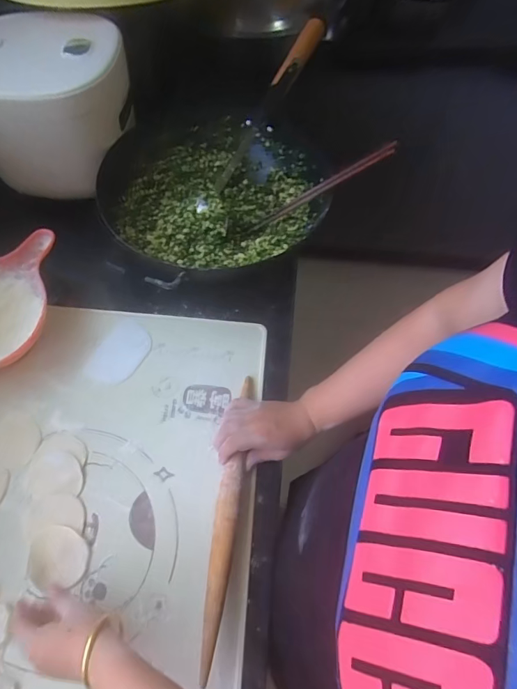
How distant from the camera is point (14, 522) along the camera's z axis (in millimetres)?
451

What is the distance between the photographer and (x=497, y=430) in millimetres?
218

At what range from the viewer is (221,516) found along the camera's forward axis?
45.4cm

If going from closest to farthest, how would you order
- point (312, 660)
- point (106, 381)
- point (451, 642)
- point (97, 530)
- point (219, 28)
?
point (451, 642) → point (312, 660) → point (97, 530) → point (106, 381) → point (219, 28)

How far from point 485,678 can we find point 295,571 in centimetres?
32.2

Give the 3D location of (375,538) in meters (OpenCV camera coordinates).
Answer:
(0.060, 0.105, 0.232)

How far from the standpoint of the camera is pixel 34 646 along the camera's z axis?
328mm

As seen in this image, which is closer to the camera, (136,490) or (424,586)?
(424,586)

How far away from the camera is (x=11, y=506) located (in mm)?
459

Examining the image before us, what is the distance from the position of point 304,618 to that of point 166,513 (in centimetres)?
18.4

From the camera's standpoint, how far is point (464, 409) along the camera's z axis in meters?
0.235

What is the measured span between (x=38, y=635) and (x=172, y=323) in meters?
0.402

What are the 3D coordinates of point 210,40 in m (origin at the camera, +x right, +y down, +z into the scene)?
(-0.095, -0.536, 0.771)

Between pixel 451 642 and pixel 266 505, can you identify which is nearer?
pixel 451 642

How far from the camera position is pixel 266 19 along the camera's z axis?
2.865ft

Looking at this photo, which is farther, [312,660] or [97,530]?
[97,530]

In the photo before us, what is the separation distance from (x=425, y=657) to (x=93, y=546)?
1.281 ft

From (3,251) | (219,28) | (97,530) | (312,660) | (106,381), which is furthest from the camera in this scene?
(219,28)

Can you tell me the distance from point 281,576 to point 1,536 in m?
0.330

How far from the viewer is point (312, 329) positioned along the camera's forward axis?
170.8cm

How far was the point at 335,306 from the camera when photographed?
167.8cm

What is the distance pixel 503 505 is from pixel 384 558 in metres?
0.061

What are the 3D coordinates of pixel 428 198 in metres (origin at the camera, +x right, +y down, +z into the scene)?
(0.499, -0.440, 1.422)
